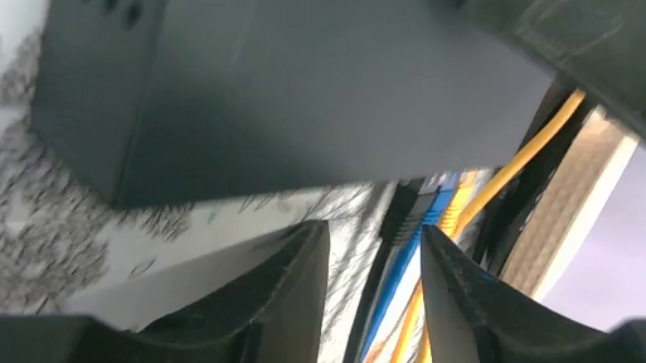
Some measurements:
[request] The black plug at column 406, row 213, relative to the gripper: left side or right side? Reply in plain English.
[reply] To center on the black plug at column 406, row 213, the arm must translate right.
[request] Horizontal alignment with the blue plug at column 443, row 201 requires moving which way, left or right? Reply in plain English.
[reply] Aligning the TCP with the blue plug at column 443, row 201 requires a shift to the right.
